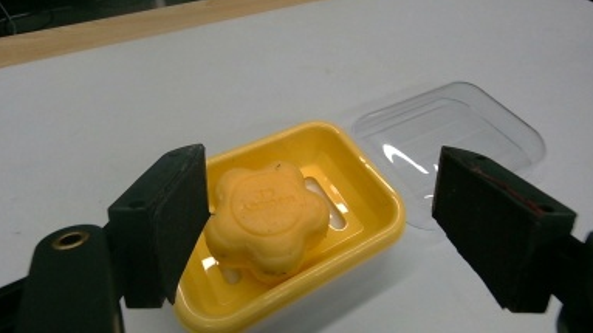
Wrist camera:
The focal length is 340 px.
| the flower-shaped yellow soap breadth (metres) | 0.06 |
